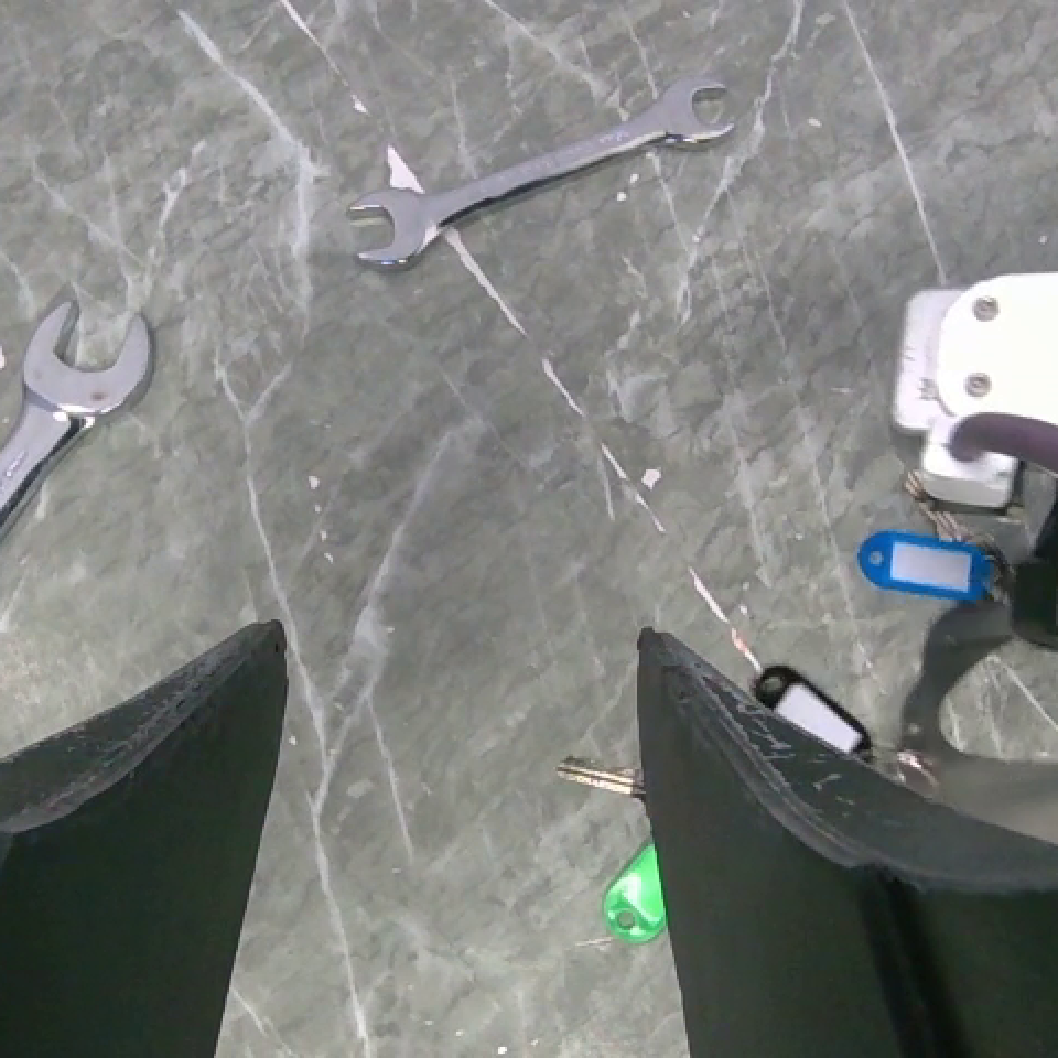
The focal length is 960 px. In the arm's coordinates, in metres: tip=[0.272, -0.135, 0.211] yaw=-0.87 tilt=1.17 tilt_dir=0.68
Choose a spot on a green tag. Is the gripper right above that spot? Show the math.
Green tag: pixel (635, 893)
Where the gripper would land: (456, 741)
Error right in the image ≈ 0.063 m
Error up in the image ≈ -0.051 m
Image right, in the arm's axes = (cos(yaw), sin(yaw)) = (cos(-0.87), sin(-0.87)) = (0.645, -0.764)
Image up, in the arm's axes = (-sin(yaw), cos(yaw)) = (0.764, 0.645)
Move = error right × image right + error up × image up = 0.063 × (0.645, -0.764) + (-0.051) × (0.764, 0.645) = (0.002, -0.081) m
New position = tip + move = (0.272, -0.135) + (0.002, -0.081) = (0.274, -0.216) m
Length of the move = √(0.002² + (-0.081)²) = 0.081 m
Lined up (within 0.02 m)? 0.081 ≥ 0.02, so no
